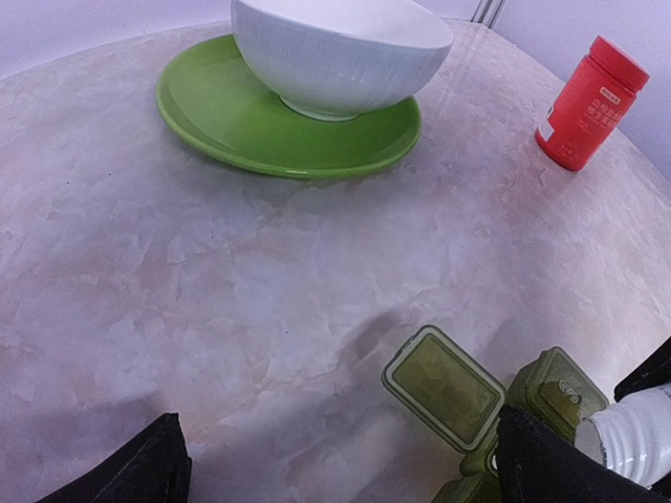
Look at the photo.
**Question:** Determine whether the green plate at (220, 109) lies to the right or left of the gripper in image coordinates.
**Answer:** Left.

**Question:** To put the white bowl at (339, 60) where the red cylindrical bottle at (606, 81) is, should it go right or left in the photo?
**Answer:** Right.

**Question:** Does the red cylindrical bottle at (606, 81) need to move down or up in the image so that it reaches the white bottle at (625, 437)?
**Answer:** Down.

**Question:** The white bowl at (339, 60) is the goal: which vertical direction on screen gets the white bottle at (625, 437) there?
**Answer:** Up.

**Question:** Which side of the image would the white bottle at (625, 437) move toward on its way to the white bowl at (339, 60), the left or the right?
**Answer:** Left.

**Question:** Which vertical direction in the image should the gripper move in to avoid contact with the green plate at (220, 109)?
**Answer:** Down.

**Question:** Moving the white bowl at (339, 60) so it sits at the white bottle at (625, 437): farther from the camera, or closer to the camera?
**Answer:** Closer.

